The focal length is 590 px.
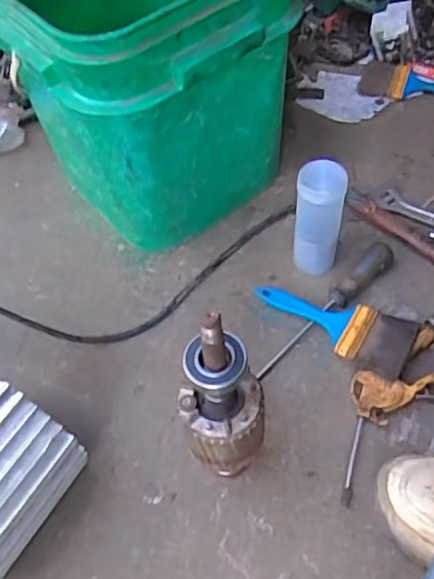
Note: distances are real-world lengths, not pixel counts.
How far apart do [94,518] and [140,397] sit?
137 millimetres

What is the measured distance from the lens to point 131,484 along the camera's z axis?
0.634m

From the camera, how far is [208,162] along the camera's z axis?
2.445 ft

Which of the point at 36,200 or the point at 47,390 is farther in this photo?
the point at 36,200

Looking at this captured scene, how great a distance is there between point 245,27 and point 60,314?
424mm

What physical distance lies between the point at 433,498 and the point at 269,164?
497 mm

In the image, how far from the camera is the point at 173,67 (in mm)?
590

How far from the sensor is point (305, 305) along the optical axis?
0.719 meters

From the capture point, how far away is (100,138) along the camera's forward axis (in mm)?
651

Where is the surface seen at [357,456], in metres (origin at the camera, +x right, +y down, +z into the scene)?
(0.147, 0.174, 0.624)

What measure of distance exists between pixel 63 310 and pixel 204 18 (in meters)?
0.410

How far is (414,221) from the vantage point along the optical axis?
0.806 m

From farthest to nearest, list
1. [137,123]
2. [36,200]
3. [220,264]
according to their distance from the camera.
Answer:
[36,200], [220,264], [137,123]

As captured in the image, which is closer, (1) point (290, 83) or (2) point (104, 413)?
(2) point (104, 413)

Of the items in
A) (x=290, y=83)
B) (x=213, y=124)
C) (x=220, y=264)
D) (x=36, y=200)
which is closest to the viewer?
(x=213, y=124)

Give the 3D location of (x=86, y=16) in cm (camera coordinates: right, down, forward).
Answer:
(-18.9, -39.7, 84.8)

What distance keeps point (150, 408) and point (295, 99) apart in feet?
1.958

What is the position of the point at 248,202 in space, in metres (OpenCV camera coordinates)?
(0.045, -0.126, 0.848)

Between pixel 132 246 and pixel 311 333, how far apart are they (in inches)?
11.05

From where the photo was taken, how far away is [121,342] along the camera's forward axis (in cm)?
73.3

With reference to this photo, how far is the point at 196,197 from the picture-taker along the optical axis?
2.524ft

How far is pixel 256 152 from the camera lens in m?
0.810

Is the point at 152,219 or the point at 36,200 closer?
the point at 152,219
